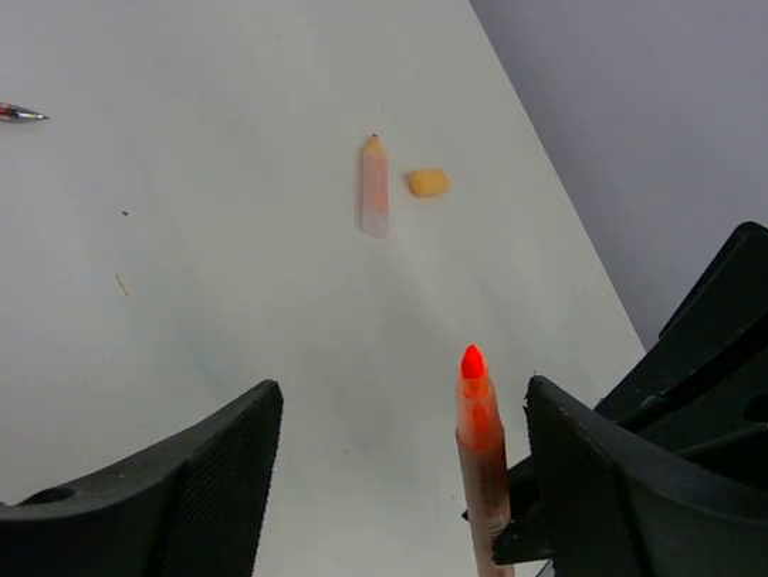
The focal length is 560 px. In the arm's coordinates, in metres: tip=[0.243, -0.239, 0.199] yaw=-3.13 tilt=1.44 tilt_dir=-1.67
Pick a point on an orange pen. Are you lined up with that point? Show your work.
Orange pen: at (480, 432)
Going straight down, the gripper lands at: (160, 506)
Offset right in the image ≈ -0.001 m
Offset up in the image ≈ -0.020 m (measured in the arm's xy plane; from this camera angle, the point appears above the landing spot)
Image right, in the arm's axes = (cos(yaw), sin(yaw)) = (cos(-3.13), sin(-3.13)) = (-1.000, -0.012)
Image up, in the arm's axes = (-sin(yaw), cos(yaw)) = (0.012, -1.000)
Move = offset right × image right + offset up × image up = -0.001 × (-1.000, -0.012) + (-0.020) × (0.012, -1.000) = (0.001, 0.020) m
New position = tip + move = (0.243, -0.239) + (0.001, 0.020) = (0.244, -0.219) m
Distance to move = √(0.001² + 0.020²) = 0.02002 m
Lined up (within 0.02 m)? 0.02002 ≥ 0.02, so no
